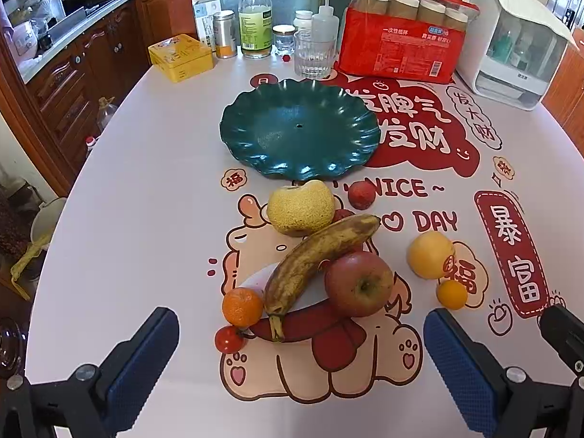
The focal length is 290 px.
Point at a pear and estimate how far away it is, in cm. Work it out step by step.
Position in the image: (300, 207)
Edges: (267, 217), (335, 202)
Size in pixels = √((335 - 267)² + (217 - 202)²) = 70 px
True size ≈ 7.2 cm
Distance = focal length · true size / size in pixels = 290 · 7.2 / 70 = 29.8 cm
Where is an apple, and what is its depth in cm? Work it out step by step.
Position in the image: (360, 284)
Edges: (329, 299), (390, 269)
Size in pixels = √((390 - 329)² + (299 - 269)²) = 68 px
True size ≈ 6.4 cm
Distance = focal length · true size / size in pixels = 290 · 6.4 / 68 = 27.3 cm
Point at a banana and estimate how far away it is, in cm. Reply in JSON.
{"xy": [317, 260], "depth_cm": 28.6}
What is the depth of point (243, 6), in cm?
48.8
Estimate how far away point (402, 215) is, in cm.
36.9
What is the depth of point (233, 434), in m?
0.226
